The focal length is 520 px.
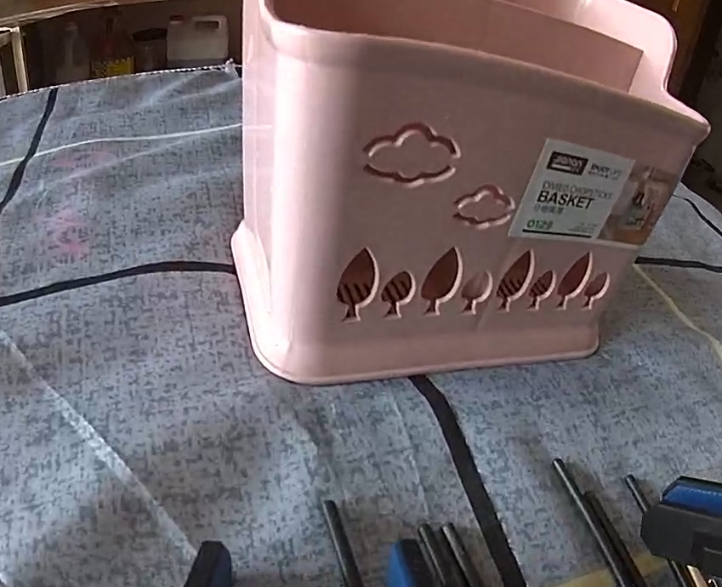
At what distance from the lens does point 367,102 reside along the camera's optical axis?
4.61 inches

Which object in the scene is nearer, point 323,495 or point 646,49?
point 323,495

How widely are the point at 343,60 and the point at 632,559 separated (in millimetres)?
159

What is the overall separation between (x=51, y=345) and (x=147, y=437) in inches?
2.23

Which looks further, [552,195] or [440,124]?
[552,195]

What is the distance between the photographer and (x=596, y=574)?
128 mm

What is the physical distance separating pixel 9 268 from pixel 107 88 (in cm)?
25.7

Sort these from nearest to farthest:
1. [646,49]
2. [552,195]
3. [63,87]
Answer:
[552,195] → [646,49] → [63,87]

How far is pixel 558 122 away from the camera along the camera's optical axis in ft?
0.435

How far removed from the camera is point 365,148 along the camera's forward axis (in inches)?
4.95

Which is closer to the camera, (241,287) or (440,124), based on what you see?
(440,124)

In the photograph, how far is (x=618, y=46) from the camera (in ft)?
0.553

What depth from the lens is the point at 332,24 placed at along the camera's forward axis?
0.142m

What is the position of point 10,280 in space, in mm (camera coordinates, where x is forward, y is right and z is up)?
(184, -143, 13)

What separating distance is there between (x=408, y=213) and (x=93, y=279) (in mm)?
126

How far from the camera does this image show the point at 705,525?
116 mm

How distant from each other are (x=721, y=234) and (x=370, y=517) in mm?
400

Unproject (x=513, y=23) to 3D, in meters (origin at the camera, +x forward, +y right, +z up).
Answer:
(0.155, 0.052, 0.093)

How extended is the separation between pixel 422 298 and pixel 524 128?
0.210 ft

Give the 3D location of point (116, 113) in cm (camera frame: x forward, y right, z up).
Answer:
(33.4, -16.8, 13.9)

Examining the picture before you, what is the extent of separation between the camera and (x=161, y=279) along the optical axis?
0.636 feet

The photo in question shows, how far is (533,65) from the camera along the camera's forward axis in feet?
0.392

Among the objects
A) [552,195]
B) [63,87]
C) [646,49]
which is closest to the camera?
[552,195]
